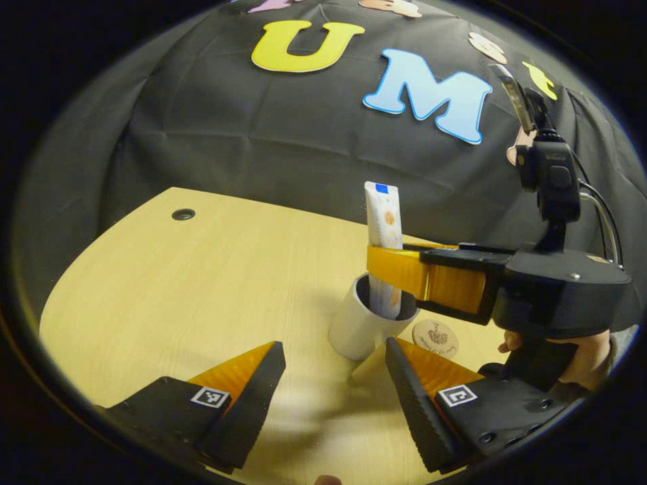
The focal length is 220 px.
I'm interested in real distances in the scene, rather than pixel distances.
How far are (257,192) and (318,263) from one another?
0.343 metres

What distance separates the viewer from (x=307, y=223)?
1.715 feet

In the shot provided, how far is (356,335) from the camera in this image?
0.204 metres

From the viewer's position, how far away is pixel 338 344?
22.8cm

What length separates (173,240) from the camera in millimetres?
341

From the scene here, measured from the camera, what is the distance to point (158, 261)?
28.2 cm

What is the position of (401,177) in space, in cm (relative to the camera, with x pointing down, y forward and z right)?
(-20.4, 53.8, 21.1)

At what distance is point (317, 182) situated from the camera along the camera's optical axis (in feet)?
1.856

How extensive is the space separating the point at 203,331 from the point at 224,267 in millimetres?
135

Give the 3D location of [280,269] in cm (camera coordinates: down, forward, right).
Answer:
(5.0, 35.0, -7.2)

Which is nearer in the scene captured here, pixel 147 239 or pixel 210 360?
pixel 210 360

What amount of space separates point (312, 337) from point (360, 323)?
0.081 meters

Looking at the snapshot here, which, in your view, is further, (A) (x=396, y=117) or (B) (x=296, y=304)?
(A) (x=396, y=117)

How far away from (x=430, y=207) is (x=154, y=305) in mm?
690

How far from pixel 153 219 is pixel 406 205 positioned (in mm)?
661

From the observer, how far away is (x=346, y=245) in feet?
1.551

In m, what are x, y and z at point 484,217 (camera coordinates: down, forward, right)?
(-0.102, 0.574, 0.542)

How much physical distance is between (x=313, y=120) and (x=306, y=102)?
66mm

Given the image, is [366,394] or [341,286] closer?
[366,394]

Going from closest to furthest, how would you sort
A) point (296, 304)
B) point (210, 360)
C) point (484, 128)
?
point (210, 360), point (296, 304), point (484, 128)

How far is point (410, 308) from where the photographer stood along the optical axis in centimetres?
21.2

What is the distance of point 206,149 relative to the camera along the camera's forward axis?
20.28 inches

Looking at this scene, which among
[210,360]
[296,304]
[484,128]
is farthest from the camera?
[484,128]
